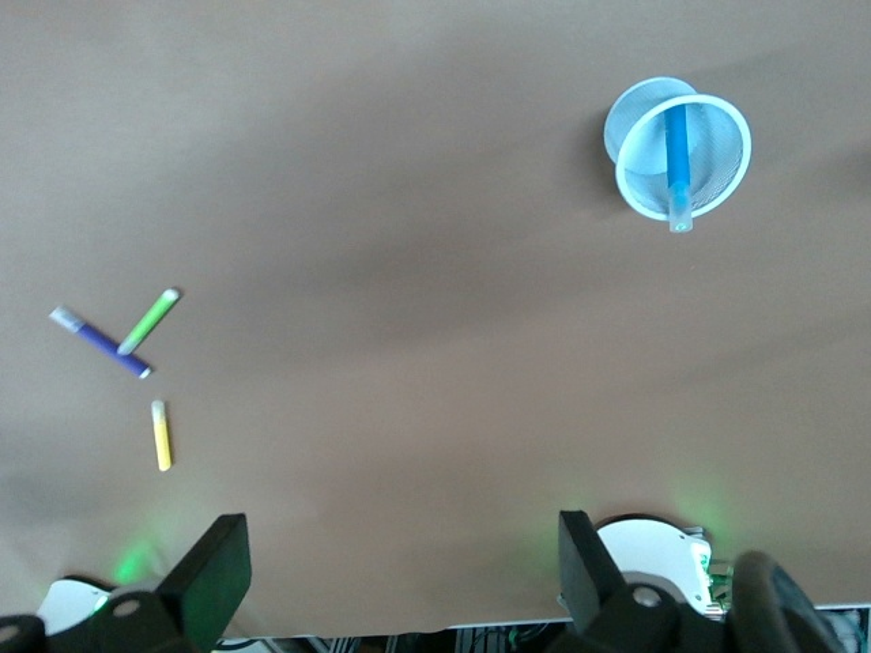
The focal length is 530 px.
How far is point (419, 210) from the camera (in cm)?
52.2
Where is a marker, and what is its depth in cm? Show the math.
Location: (61, 313)
Edge pixels: (54, 310), (148, 373)
Span in the image = √((148 - 54)² + (373 - 310)²) = 113 px
True span ≈ 13.6 cm
Depth = focal length × true span / span in the image = 530 × 13.6 / 113 = 63.8 cm
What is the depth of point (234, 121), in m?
0.50
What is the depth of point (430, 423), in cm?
67.5
